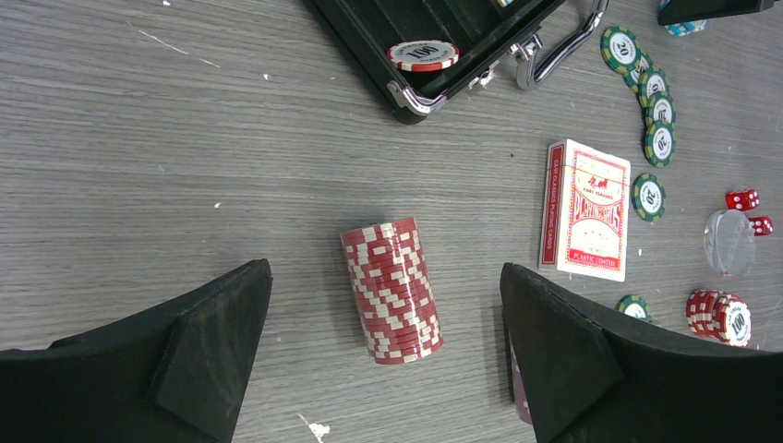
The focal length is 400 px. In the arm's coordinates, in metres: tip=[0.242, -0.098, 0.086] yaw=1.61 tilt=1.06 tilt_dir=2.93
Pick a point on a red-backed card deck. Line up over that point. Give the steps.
Red-backed card deck: pixel (591, 209)
Spot straight below the gripper: (329, 273)
Offset right in the picture ~ 0.180 m
Offset up in the picture ~ 0.044 m
Picture right, in the arm's axes = (cos(yaw), sin(yaw)) = (cos(1.61), sin(1.61)) = (-0.039, 0.999)
Picture up, in the arm's axes = (-sin(yaw), cos(yaw)) = (-0.999, -0.039)
Move = offset right * picture right + offset up * picture up = 0.180 * (-0.039, 0.999) + 0.044 * (-0.999, -0.039) = (-0.051, 0.178) m
New position = tip + move = (0.242, -0.098) + (-0.051, 0.178) = (0.191, 0.080) m
Length of the move = sqrt((-0.051)**2 + 0.178**2) = 0.185 m
Lined up already (within 0.02 m)? 0.185 >= 0.02, so no
